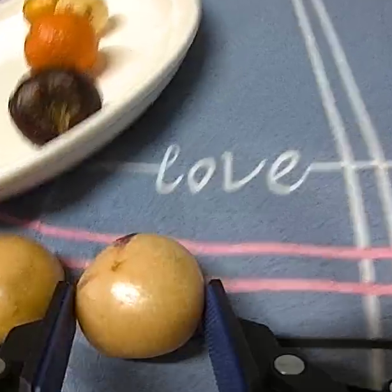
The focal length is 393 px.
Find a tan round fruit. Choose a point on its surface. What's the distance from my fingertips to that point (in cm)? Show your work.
Where the fingertips would meet: pixel (145, 300), depth ≈ 12.9 cm
Tan round fruit: pixel (138, 296), depth ≈ 10.7 cm
Ahead = object depth - fingertip depth = 10.7 - 12.9 = -2.2 cm
Right of the fingertips ≈ -0.2 cm
Down from the fingertips ≈ -0.7 cm
Total distance = √(ahead² + right² + down²) = √((-2.2)² + (-0.2)² + (-0.7)²) = 2.3 cm
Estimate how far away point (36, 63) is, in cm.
21.8
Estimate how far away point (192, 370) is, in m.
0.12
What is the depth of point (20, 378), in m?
0.07
